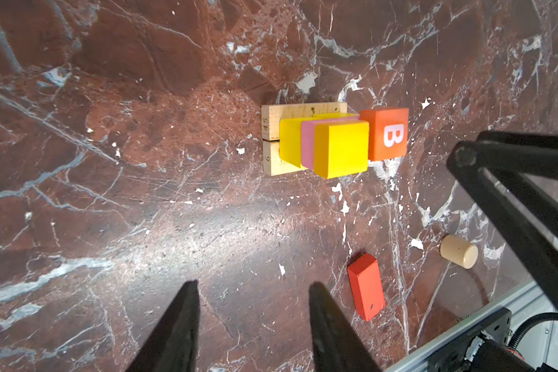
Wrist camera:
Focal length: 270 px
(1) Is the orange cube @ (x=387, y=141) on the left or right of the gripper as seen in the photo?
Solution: right
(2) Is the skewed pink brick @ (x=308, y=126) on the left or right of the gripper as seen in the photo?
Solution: right
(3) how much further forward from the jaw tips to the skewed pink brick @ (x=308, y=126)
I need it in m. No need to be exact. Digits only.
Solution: 0.09
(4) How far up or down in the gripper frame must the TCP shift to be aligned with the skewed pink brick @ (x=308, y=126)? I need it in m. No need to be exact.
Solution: 0.02 up
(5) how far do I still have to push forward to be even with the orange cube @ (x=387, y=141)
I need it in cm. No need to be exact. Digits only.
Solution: 9
